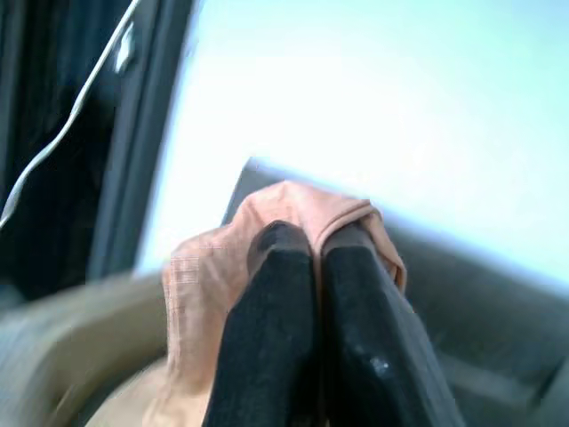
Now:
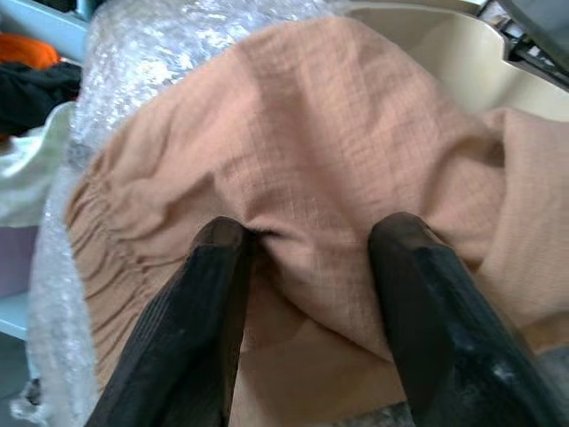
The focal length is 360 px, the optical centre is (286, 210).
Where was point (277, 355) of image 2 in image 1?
out of view
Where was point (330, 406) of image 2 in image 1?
out of view
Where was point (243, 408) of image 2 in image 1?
out of view
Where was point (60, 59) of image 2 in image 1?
out of view
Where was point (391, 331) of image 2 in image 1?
on the gripper
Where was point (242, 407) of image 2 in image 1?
out of view
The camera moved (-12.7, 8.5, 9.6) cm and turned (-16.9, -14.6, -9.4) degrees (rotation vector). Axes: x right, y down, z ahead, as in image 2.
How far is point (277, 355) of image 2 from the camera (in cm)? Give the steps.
In image 1: out of view, so can't triangulate
Depth by eye ≈ 9.0 cm
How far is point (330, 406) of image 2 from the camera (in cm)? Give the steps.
In image 1: out of view, so can't triangulate
Depth by eye ≈ 9.1 cm
